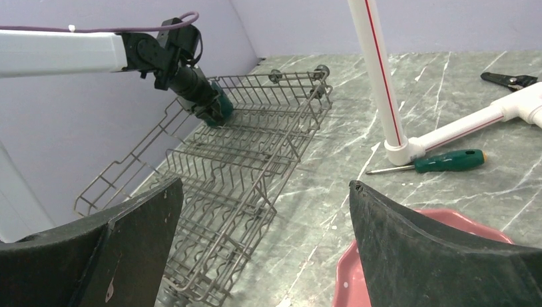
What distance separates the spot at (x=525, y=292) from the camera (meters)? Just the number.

0.048

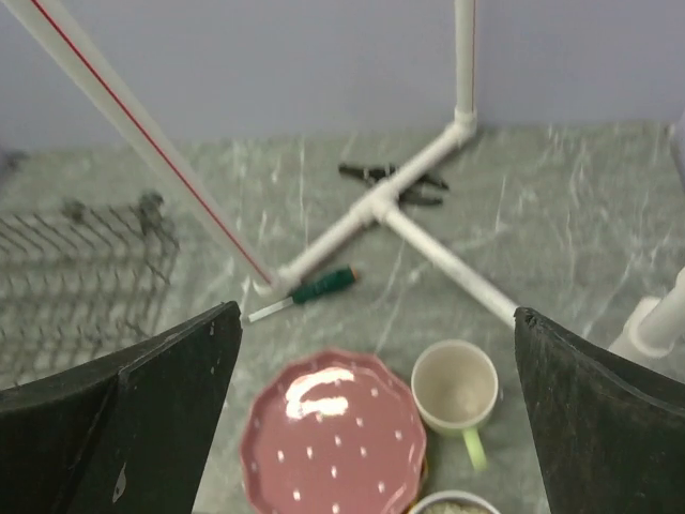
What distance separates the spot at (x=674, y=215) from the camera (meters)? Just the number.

0.571

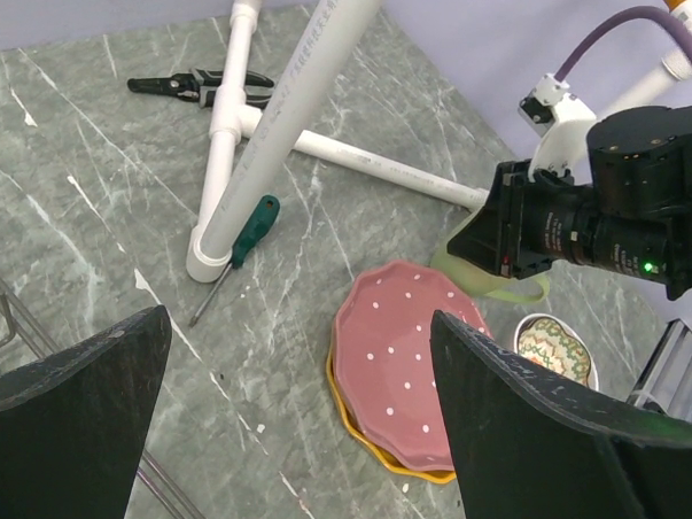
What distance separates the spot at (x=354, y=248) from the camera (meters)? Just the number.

0.549

